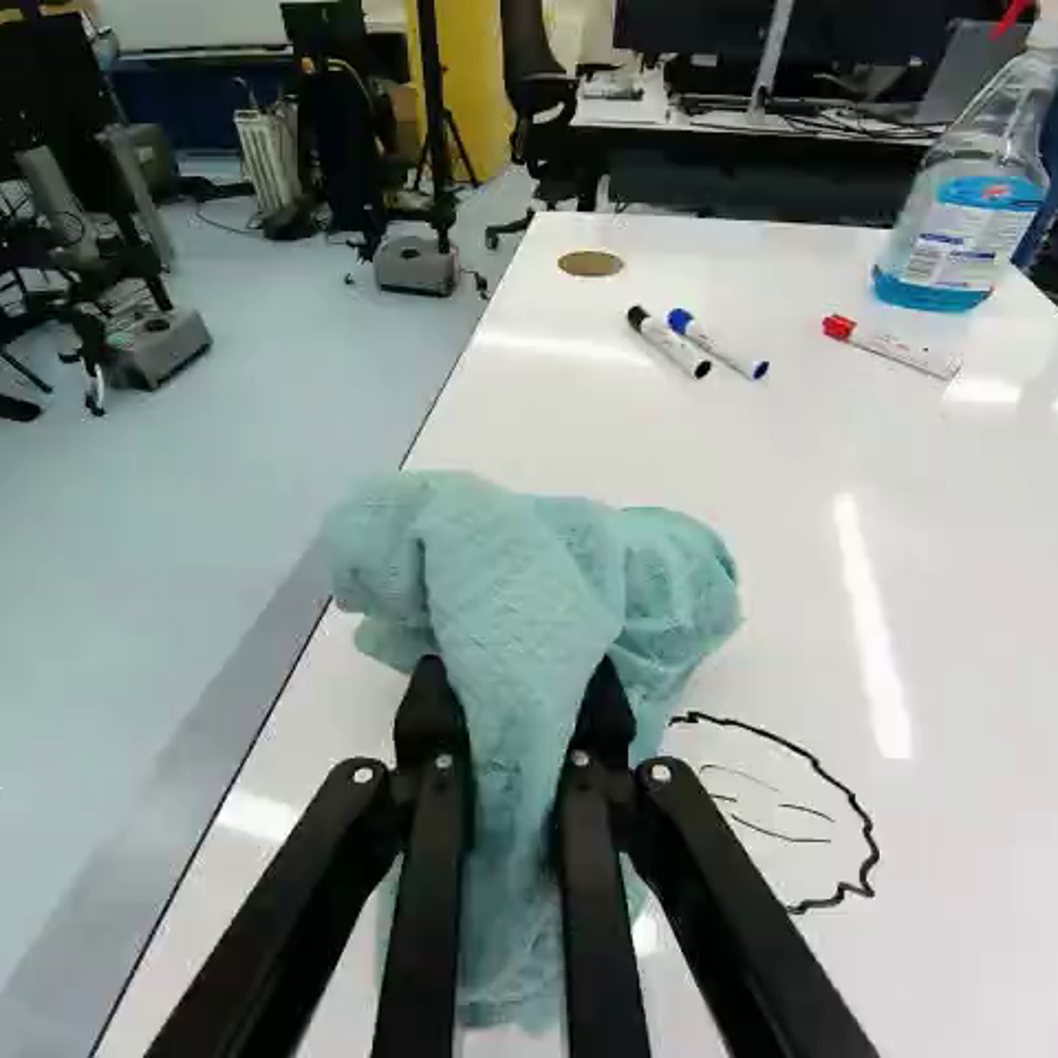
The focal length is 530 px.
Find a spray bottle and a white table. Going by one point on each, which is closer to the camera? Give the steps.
Spray bottle: at (968, 210), depth ≈ 47.2 cm
White table: at (1017, 642), depth ≈ 27.7 cm
Depths: 27.7 < 47.2
Closer: white table
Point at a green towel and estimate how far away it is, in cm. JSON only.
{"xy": [532, 598], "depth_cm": 14.5}
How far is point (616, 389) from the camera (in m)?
0.445
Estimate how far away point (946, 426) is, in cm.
40.8
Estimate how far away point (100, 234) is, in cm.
211.0
